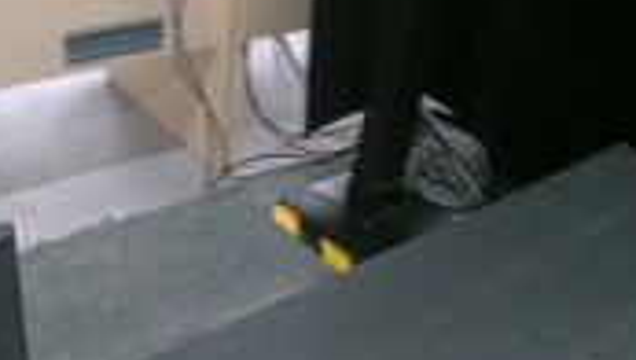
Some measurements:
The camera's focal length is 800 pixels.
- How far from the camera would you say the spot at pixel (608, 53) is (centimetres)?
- I'd say 157.8 cm.
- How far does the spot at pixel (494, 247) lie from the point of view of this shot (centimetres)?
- About 90.3 cm.
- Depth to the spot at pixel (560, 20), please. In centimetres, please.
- Around 164.7 cm.
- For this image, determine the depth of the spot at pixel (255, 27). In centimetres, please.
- Depth: 211.2 cm.
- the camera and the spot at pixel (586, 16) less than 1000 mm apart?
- no
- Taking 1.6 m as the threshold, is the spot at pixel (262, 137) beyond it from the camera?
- yes
